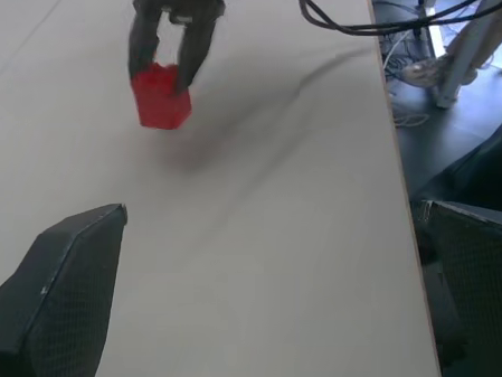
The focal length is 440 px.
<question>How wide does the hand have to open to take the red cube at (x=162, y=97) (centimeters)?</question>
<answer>The width of the red cube at (x=162, y=97) is 4.0 cm.</answer>
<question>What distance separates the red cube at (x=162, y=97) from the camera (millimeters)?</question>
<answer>The red cube at (x=162, y=97) has a depth from the camera of 329 mm.</answer>
